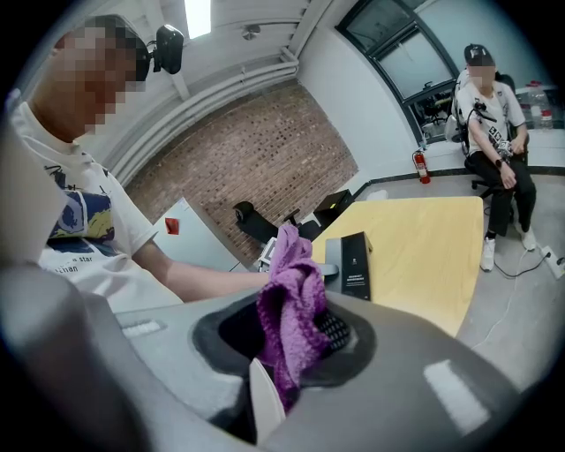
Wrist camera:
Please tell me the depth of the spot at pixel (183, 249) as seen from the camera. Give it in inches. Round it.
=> 41 inches or so.
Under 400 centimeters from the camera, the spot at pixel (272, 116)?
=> yes
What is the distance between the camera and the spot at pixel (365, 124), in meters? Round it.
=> The depth is 1.55 meters.
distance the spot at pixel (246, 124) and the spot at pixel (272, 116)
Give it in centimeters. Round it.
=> About 42 centimeters apart.
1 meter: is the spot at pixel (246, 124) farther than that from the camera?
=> yes
